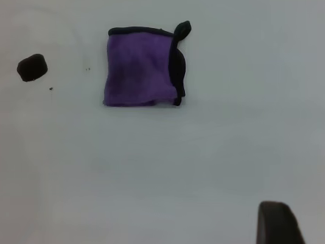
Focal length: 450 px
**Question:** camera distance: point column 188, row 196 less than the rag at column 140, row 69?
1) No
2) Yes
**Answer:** 2

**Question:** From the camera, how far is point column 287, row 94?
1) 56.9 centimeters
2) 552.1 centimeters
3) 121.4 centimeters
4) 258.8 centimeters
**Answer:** 1

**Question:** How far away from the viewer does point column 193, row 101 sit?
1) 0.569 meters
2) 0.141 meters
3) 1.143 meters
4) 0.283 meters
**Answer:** 1

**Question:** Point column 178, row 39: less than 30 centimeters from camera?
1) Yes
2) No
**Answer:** 2

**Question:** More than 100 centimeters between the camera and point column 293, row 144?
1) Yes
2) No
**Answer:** 2

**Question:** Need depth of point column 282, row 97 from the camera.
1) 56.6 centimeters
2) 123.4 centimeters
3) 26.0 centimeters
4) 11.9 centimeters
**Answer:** 1

